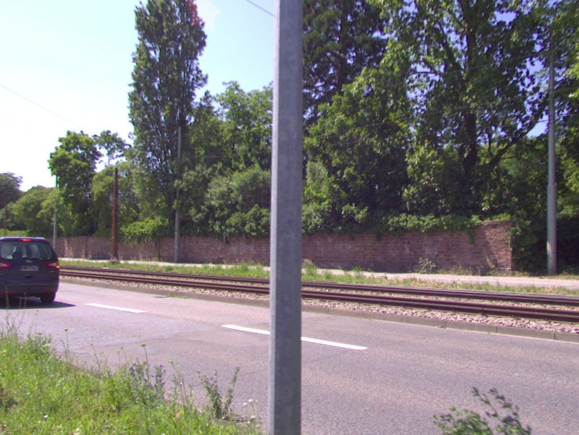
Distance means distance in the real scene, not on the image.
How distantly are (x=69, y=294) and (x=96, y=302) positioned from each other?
3.44 metres

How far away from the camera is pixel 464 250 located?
22.5 metres

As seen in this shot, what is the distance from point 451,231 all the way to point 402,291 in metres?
6.00

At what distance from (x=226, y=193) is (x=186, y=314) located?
78.0ft

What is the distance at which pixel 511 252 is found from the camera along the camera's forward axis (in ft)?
68.3

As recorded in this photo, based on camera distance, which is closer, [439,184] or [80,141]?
[439,184]

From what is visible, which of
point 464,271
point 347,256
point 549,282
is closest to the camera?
point 549,282

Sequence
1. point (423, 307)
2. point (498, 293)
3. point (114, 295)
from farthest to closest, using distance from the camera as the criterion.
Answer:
1. point (114, 295)
2. point (498, 293)
3. point (423, 307)

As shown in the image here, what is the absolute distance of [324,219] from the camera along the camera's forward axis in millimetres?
28543

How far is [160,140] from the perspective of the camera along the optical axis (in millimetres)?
41503

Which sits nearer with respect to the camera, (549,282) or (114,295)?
(114,295)

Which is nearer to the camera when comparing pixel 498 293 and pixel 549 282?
pixel 498 293

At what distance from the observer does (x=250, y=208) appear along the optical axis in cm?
3416

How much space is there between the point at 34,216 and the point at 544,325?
206ft

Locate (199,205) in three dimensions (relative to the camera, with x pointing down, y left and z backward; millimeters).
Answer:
(-831, 6524, -37320)

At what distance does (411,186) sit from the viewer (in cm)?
2634

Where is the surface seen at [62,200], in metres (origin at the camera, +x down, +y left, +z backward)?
(-1.64, 22.99, -52.48)

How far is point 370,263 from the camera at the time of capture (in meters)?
26.4

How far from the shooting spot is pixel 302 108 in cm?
253

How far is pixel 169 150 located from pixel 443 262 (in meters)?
25.0

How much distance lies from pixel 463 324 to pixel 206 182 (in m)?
30.1

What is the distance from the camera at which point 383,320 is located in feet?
35.4

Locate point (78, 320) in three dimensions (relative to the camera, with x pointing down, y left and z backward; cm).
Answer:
(217, 459, -1115)
